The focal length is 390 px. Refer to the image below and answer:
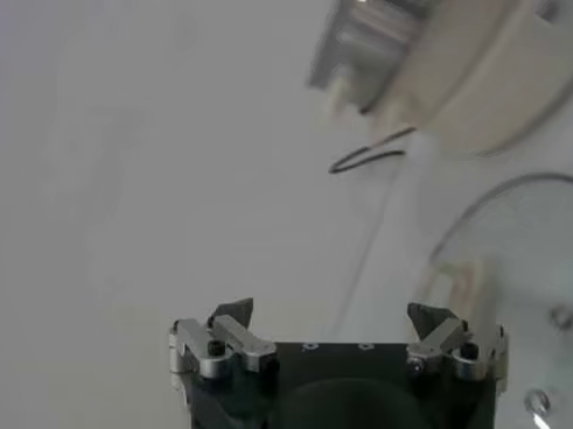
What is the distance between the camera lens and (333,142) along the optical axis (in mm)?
709

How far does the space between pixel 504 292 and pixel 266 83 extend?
1.771ft

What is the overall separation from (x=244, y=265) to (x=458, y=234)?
1.254ft

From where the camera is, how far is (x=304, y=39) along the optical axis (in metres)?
0.707

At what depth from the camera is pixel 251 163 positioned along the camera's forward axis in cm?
69.2

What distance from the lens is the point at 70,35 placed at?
26.36 inches

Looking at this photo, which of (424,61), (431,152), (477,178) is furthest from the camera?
(431,152)

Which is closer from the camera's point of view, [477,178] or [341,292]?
[477,178]

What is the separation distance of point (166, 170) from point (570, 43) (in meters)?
0.584

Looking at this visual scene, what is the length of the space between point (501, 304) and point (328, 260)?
412 millimetres

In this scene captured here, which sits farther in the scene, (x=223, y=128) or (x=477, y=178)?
(x=223, y=128)

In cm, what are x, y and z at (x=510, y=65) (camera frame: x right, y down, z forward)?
(19.2, -12.7, 31.5)

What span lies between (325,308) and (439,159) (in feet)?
1.087

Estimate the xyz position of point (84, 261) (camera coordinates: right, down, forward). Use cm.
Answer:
(-33.7, 7.9, 66.3)

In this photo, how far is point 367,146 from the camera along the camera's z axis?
2.345 ft

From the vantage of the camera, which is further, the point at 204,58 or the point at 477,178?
the point at 204,58

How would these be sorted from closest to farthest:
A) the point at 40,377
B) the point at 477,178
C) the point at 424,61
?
the point at 424,61, the point at 477,178, the point at 40,377

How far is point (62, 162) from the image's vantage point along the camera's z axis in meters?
0.665

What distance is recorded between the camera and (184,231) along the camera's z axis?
0.679 metres

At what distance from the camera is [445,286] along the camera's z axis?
330mm

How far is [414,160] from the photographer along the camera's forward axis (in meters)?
0.664

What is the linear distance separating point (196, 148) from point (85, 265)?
27.0 centimetres

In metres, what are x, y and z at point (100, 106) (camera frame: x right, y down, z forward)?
(-0.314, -0.183, 0.671)
